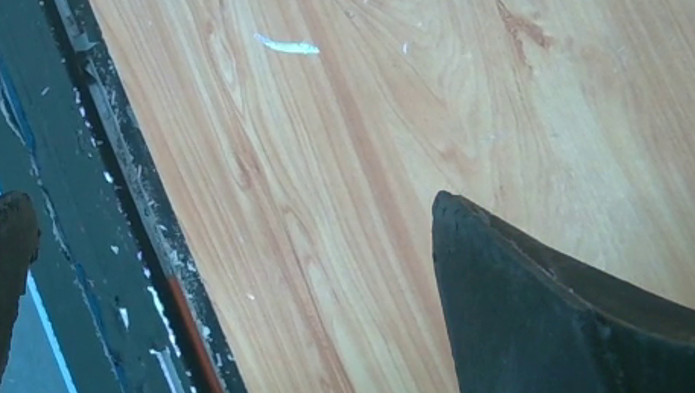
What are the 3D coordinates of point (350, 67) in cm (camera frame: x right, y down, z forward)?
(0.1, -5.3, 26.6)

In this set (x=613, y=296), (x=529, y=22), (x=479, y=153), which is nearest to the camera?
(x=613, y=296)

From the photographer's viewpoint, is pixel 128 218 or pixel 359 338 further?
pixel 128 218

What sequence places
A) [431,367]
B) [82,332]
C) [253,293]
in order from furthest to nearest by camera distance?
[82,332] → [253,293] → [431,367]

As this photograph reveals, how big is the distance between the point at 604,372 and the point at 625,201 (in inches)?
6.33

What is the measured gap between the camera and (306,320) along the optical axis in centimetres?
31.5

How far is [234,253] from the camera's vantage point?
12.95 inches

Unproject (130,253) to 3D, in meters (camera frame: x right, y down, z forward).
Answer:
(-0.127, 0.033, 0.371)

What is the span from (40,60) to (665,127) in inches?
12.98

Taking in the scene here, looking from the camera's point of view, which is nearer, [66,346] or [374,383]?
[374,383]

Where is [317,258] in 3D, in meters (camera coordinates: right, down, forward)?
(-0.015, 0.027, 0.302)

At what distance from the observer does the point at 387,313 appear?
29.0 cm

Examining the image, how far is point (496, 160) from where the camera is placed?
0.807 ft

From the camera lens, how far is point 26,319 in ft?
1.474

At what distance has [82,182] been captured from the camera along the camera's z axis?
37.8 cm

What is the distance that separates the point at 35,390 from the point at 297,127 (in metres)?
0.324

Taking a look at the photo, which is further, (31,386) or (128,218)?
(31,386)

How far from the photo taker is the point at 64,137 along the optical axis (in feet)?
1.234

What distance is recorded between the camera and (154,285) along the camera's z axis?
0.368m

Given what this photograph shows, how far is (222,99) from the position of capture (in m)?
0.306

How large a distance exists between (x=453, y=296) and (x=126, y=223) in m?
0.275

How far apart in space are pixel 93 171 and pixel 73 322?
110 millimetres

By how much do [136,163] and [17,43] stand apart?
0.385ft
